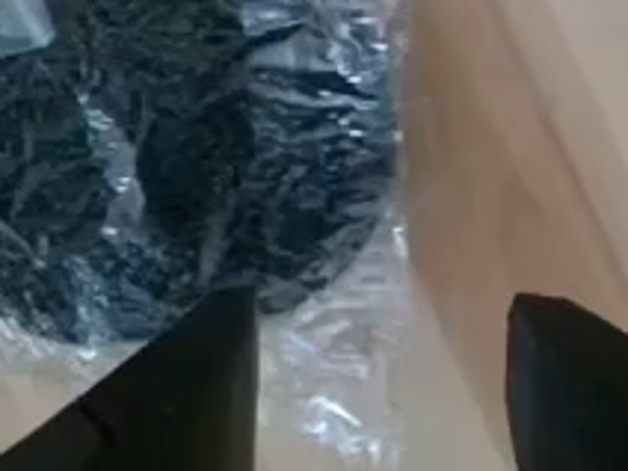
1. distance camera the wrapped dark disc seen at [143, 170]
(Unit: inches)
7.0 in.
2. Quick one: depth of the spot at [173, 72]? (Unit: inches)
6.9 in.
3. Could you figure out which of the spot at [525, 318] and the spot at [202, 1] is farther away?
The spot at [202, 1].
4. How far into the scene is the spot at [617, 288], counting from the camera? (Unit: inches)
7.0 in.
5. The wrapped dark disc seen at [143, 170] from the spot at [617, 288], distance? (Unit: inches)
3.5 in.
